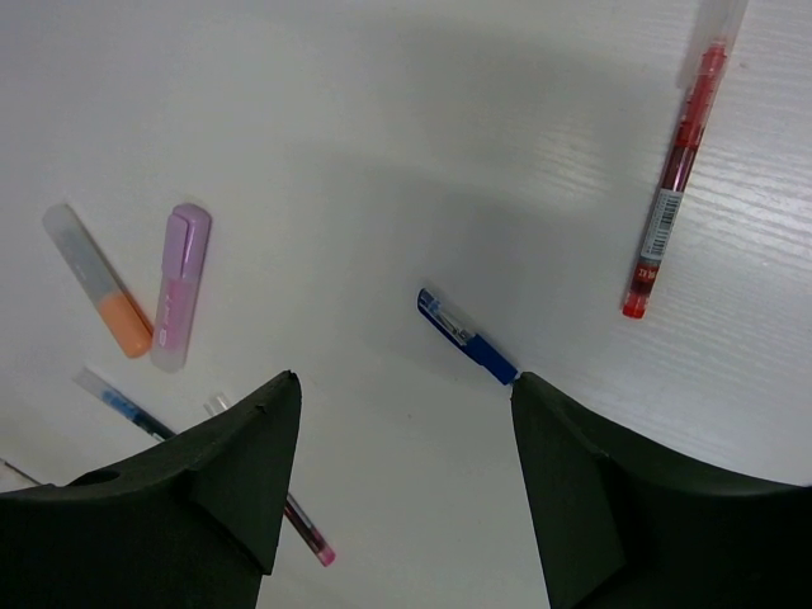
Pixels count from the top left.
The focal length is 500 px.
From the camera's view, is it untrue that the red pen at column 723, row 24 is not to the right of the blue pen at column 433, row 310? yes
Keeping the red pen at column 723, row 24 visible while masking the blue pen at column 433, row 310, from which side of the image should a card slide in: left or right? left
